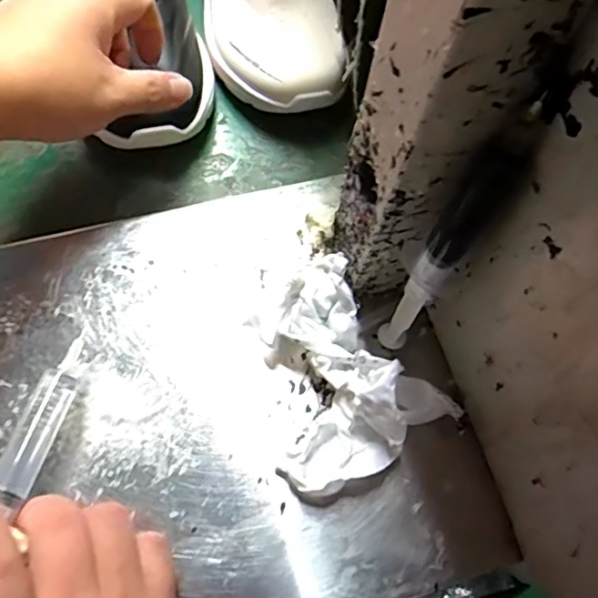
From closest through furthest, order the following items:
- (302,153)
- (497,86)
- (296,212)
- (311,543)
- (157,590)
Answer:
(497,86)
(157,590)
(311,543)
(296,212)
(302,153)

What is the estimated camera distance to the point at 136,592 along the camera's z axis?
0.742 ft

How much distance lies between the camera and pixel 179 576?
25.9 cm

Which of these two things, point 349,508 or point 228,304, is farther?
point 228,304

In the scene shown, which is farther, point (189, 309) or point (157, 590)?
point (189, 309)

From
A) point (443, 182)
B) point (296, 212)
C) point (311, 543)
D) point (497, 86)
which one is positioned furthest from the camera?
point (296, 212)

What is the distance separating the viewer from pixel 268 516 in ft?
0.888

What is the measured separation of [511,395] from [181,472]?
16.3 cm

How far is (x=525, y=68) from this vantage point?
15.7 centimetres

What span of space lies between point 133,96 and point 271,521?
22.7 centimetres

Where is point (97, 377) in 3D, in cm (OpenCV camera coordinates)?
(-10.6, 4.1, 28.9)

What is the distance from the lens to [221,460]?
0.279 m

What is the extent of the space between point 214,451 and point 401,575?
0.109 metres

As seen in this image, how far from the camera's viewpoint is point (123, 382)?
11.41 inches

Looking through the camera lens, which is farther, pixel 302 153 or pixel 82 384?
pixel 302 153

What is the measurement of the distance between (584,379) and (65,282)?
0.860 ft

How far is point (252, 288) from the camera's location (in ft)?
1.029

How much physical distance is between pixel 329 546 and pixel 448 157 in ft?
0.621

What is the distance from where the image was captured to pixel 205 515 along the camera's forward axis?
26.9cm

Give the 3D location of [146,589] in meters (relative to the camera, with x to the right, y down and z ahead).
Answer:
(-0.064, 0.122, 0.231)

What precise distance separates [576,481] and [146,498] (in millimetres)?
193

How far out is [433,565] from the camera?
0.267 metres

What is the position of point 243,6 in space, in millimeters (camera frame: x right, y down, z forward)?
(-37, -194, 361)
